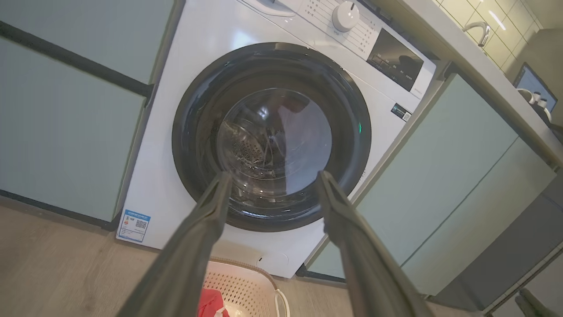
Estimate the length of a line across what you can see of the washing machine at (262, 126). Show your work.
Real size ≈ 58.6 cm
Edge pixels: (155, 95), (377, 161)
Size in pixels = sqrt((377 - 155)^2 + (161 - 95)^2) = 232 px
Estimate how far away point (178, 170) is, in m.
0.524
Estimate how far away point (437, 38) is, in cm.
52.7
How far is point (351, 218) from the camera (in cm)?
7.5
